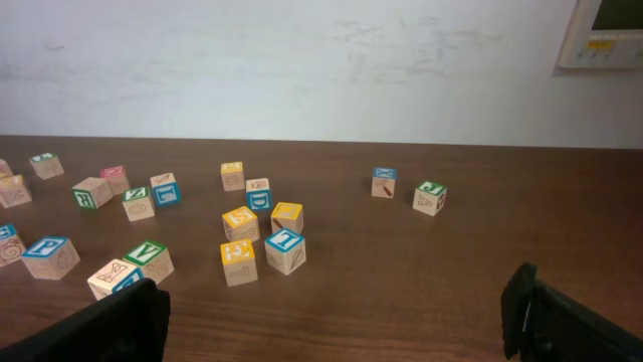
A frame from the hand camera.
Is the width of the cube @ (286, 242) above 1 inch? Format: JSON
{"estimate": true}
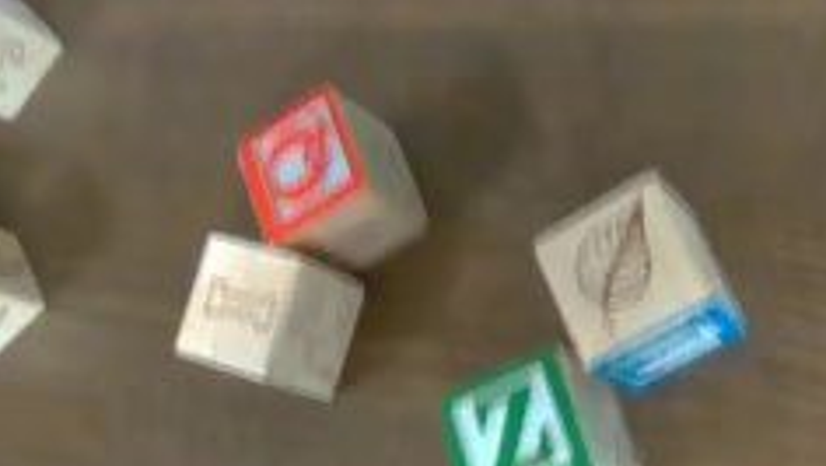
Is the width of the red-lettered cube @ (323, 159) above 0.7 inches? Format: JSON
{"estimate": true}
